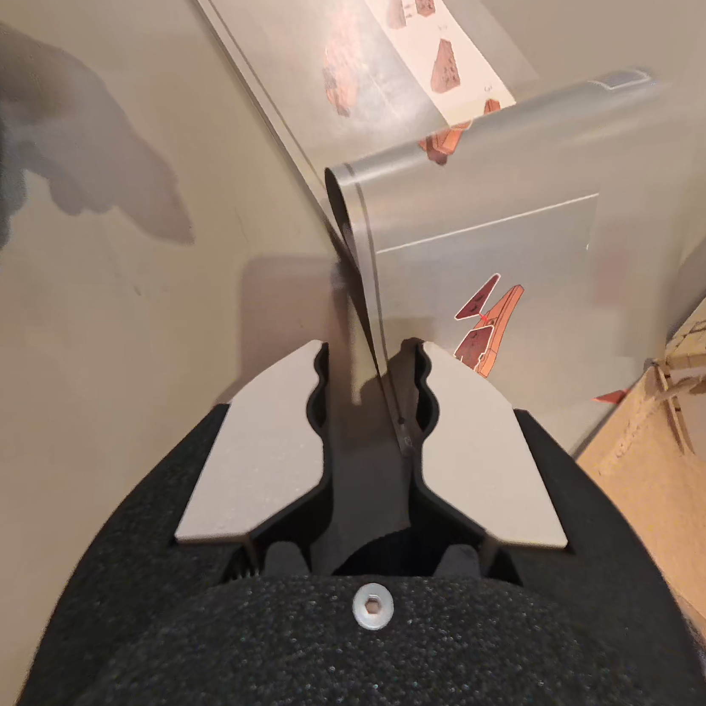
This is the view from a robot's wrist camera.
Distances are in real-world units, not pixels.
what is distance between the spot at (295, 195) and the spot at (499, 324)
No need to be exact.

0.11 meters

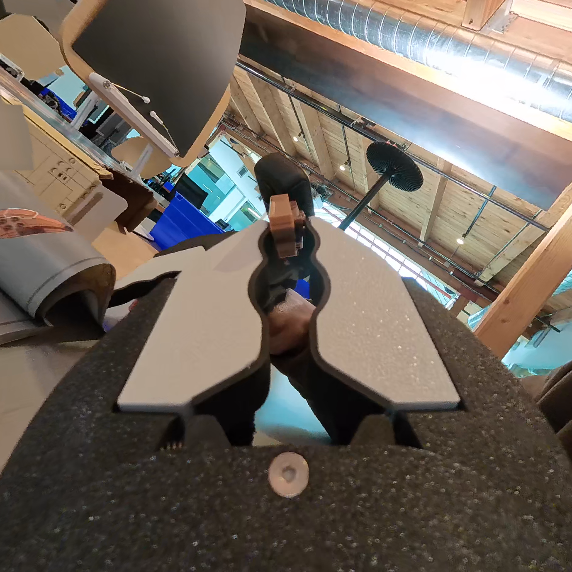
what is distance between the spot at (496, 120) and the spot at (13, 360)
No need to be exact.

2.95 meters

